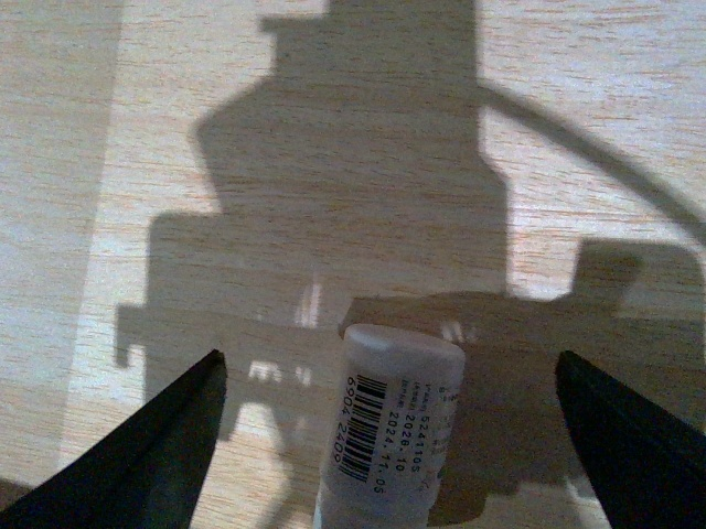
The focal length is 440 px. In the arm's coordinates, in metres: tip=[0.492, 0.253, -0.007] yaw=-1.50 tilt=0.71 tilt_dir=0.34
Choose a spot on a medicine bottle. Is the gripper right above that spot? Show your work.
Medicine bottle: pixel (392, 431)
Spot straight below the gripper: (387, 368)
Offset right in the image ≈ 0.001 m
Offset up in the image ≈ -0.012 m
Image right, in the arm's axes = (cos(yaw), sin(yaw)) = (cos(-1.50), sin(-1.50)) = (0.071, -0.997)
Image up, in the arm's axes = (-sin(yaw), cos(yaw)) = (0.997, 0.071)
Move = offset right × image right + offset up × image up = 0.001 × (0.071, -0.997) + (-0.012) × (0.997, 0.071) = (-0.012, -0.002) m
New position = tip + move = (0.492, 0.253) + (-0.012, -0.002) = (0.480, 0.251) m
Distance to move = √((-0.012)² + (-0.002)²) = 0.012 m
Lined up (within 0.02 m)? 0.012 < 0.02, so yes
